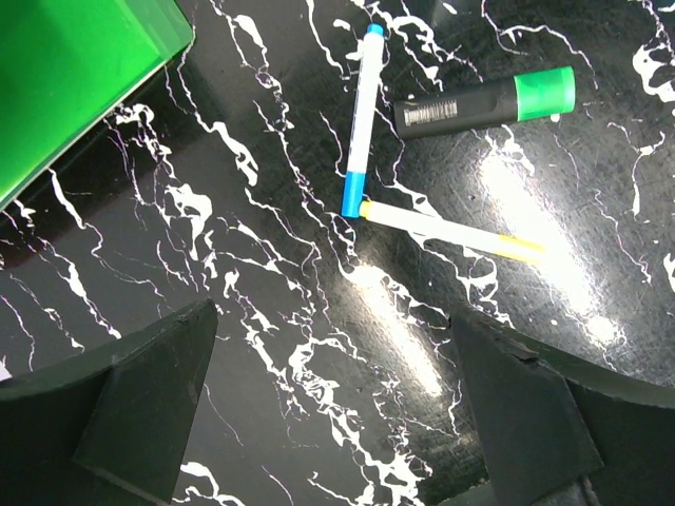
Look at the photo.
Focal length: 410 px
Is the green cap on the left or right of the gripper as seen in the photo? Answer in a sentence.

The lateral correction needed for the green cap is to the right.

I want to know the distance between the gripper fingertips and the blue-capped marker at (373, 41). Roughly is fine. Tell me briefly.

Distance from the fingertips to the blue-capped marker: 19 cm.

Along the approach direction, how far must the gripper still advance to reach the green cap? Roughly is fine. Answer in a sentence.

In the pointing direction, the distance still to close between the jaws and the green cap is 15 cm.

